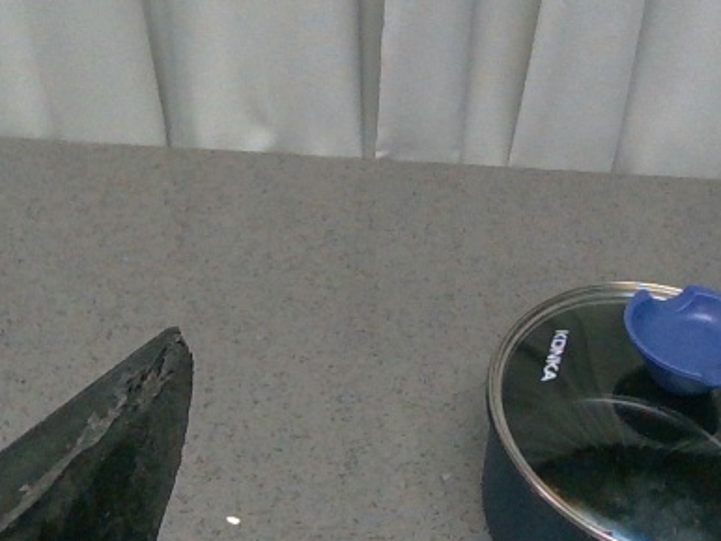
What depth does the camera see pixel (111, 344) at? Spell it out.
fifty centimetres

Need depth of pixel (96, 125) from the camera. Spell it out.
seventy centimetres

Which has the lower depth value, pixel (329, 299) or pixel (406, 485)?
pixel (406, 485)

